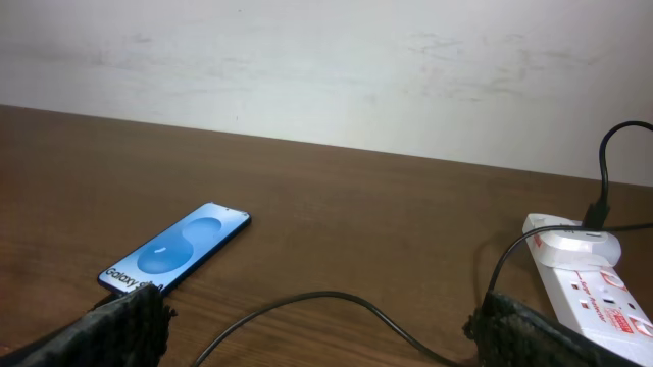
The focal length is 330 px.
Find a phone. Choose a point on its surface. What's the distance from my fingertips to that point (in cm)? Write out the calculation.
Where the fingertips would meet: at (322, 303), depth ≈ 9.5 cm
Phone: at (173, 254), depth ≈ 34.9 cm
Forward = object depth - fingertip depth = 34.9 - 9.5 = 25.4 cm
Right of the fingertips ≈ -15.8 cm
Down from the fingertips ≈ 4.1 cm
Straight-line distance = √(forward² + right² + down²) = √(25.4² + (-15.8)² + 4.1²) = 30.2 cm
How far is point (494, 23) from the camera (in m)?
0.49
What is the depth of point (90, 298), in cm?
30.5
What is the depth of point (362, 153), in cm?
61.8
